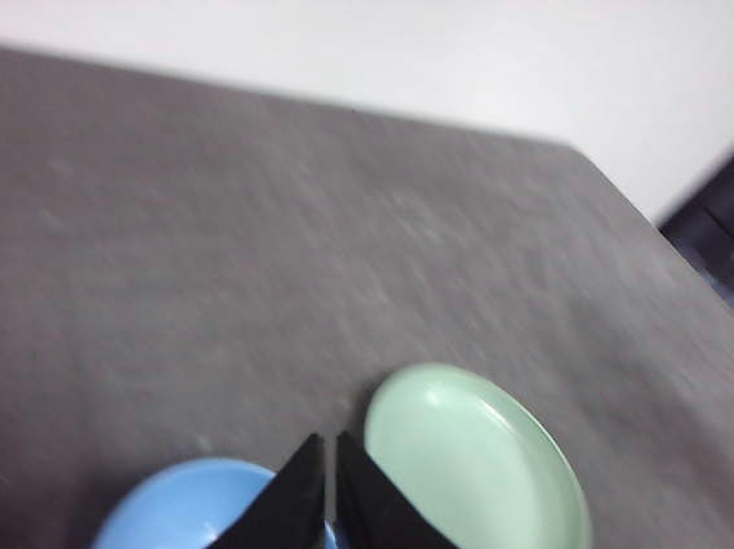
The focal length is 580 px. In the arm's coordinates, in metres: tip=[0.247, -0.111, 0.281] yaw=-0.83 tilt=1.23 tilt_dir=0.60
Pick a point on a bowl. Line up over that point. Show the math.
Bowl: at (167, 535)
Where the gripper would land: below the picture
Error right in the picture ~ -0.007 m
Error up in the picture ~ 0.099 m
Picture right, in the arm's axes = (cos(yaw), sin(yaw)) = (cos(-0.83), sin(-0.83)) = (0.675, -0.738)
Picture up, in the arm's axes = (-sin(yaw), cos(yaw)) = (0.738, 0.675)
Move = error right * picture right + error up * picture up = -0.007 * (0.675, -0.738) + 0.099 * (0.738, 0.675) = (0.068, 0.072) m
New position = tip + move = (0.247, -0.111) + (0.068, 0.072) = (0.315, -0.039) m
Distance to move = sqrt(0.068**2 + 0.072**2) = 0.099 m
Already lined up (within 0.02 m)? 0.099 >= 0.02, so no
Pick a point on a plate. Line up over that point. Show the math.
Plate: at (477, 477)
Where the gripper would land: below the picture
Error right in the picture ~ 0.229 m
Error up in the picture ~ 0.198 m
Picture right, in the arm's axes = (cos(yaw), sin(yaw)) = (cos(-0.83), sin(-0.83)) = (0.675, -0.738)
Picture up, in the arm's axes = (-sin(yaw), cos(yaw)) = (0.738, 0.675)
Move = error right * picture right + error up * picture up = 0.229 * (0.675, -0.738) + 0.198 * (0.738, 0.675) = (0.301, -0.035) m
New position = tip + move = (0.247, -0.111) + (0.301, -0.035) = (0.548, -0.146) m
Distance to move = sqrt(0.301**2 + (-0.035)**2) = 0.303 m
Already lined up (within 0.02 m)? 0.303 >= 0.02, so no
